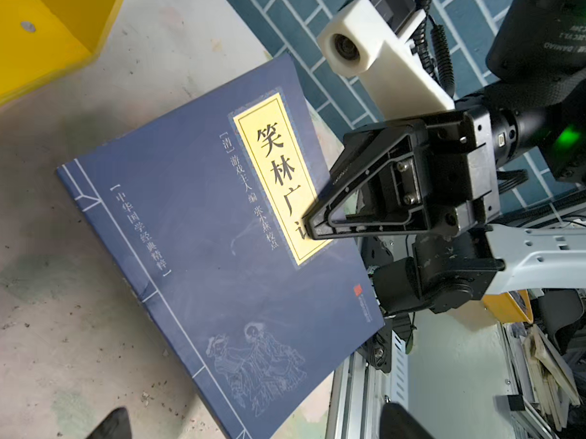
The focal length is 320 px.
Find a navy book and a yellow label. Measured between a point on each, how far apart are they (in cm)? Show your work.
Navy book: at (194, 195), depth: about 16.8 cm
Yellow label: at (265, 128), depth: about 18.0 cm
Gap across the image: about 5.1 cm
Depth gap = 18.0 - 16.8 = 1.2 cm
Total distance = sqrt(gap across the image^2 + depth gap^2) = sqrt(5.1^2 + 1.2^2) = 5.2 cm
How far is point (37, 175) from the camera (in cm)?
23.1
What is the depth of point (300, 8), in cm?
54.7
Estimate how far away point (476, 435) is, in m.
0.526
